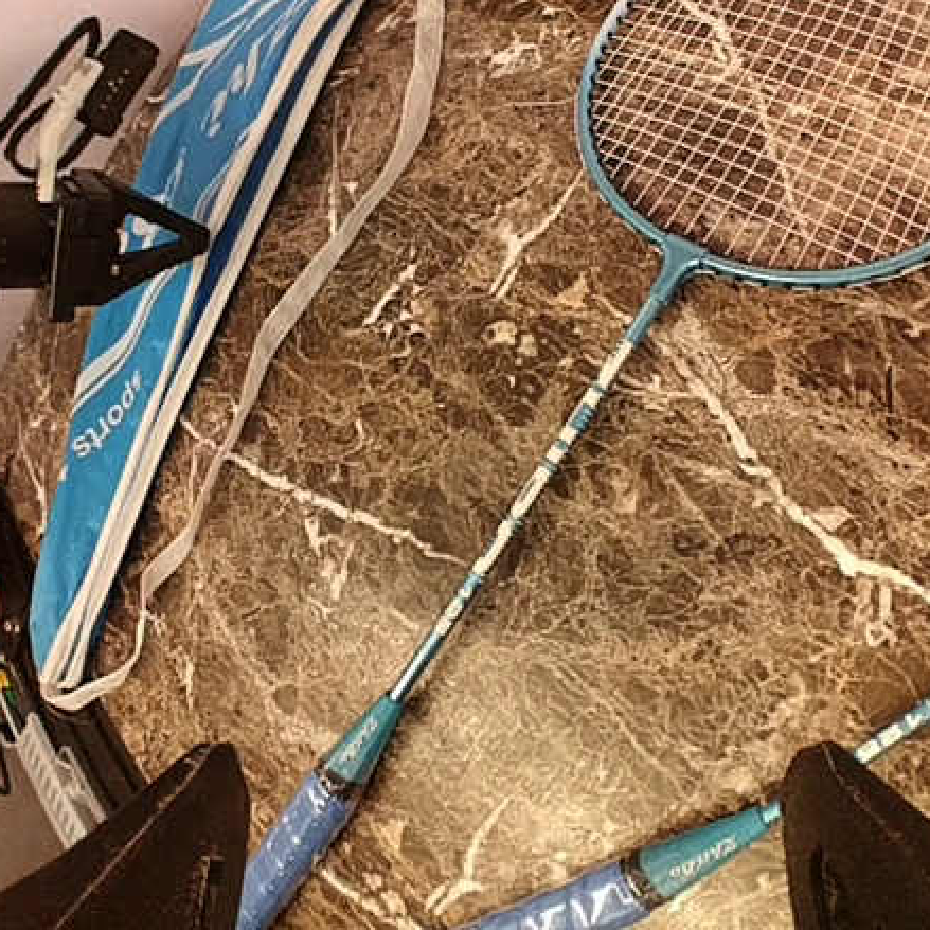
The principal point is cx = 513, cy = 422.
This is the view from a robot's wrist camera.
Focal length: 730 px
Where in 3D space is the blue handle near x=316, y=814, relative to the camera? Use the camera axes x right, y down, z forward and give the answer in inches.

[-3.3, 6.6, 10.7]

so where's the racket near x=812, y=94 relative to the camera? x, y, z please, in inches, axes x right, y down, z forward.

[4.9, -5.4, 10.4]

